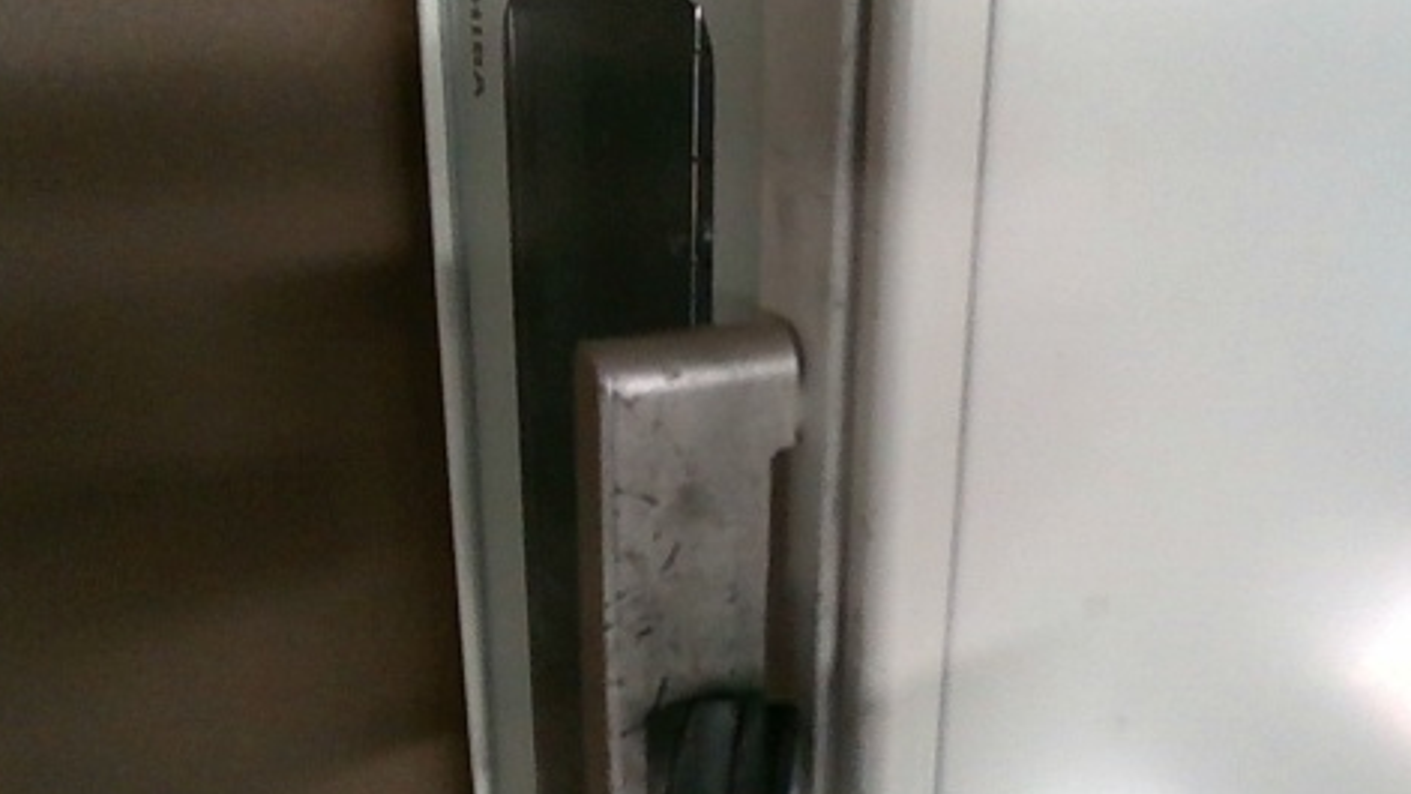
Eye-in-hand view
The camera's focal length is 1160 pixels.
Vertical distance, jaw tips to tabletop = 7.6 in.
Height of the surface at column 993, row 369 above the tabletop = 8.2 in.
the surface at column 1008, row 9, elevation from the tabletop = 8.2 in.
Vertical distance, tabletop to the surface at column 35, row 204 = 0.0 in.
